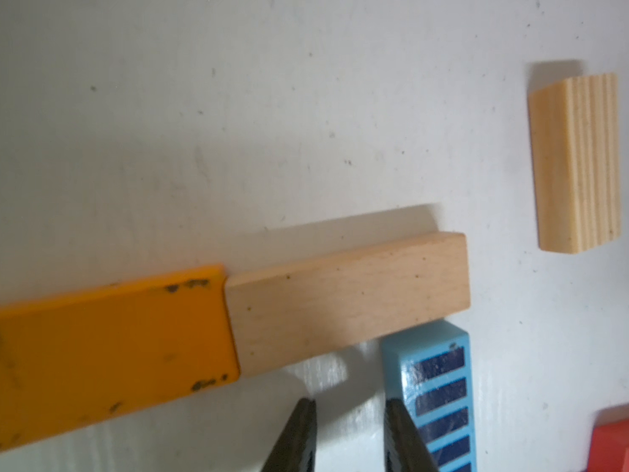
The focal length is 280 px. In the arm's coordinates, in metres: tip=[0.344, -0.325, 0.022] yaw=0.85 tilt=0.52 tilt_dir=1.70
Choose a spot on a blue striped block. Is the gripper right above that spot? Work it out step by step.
Blue striped block: pixel (434, 404)
Spot straight below the gripper: (347, 405)
Error right in the picture ≈ 0.025 m
Error up in the picture ≈ 0.003 m
Picture right, in the arm's axes = (cos(yaw), sin(yaw)) = (cos(0.85), sin(0.85)) = (0.660, 0.751)
Picture up, in the arm's axes = (-sin(yaw), cos(yaw)) = (-0.751, 0.660)
Move = error right · picture right + error up · picture up = 0.025 · (0.660, 0.751) + 0.003 · (-0.751, 0.660) = (0.014, 0.021) m
Target = tip + move = (0.344, -0.325) + (0.014, 0.021) = (0.358, -0.304) m
Distance to move = √(0.014² + 0.021²) = 0.025 m
Lined up (within 0.02 m)? 0.025 ≥ 0.02, so no
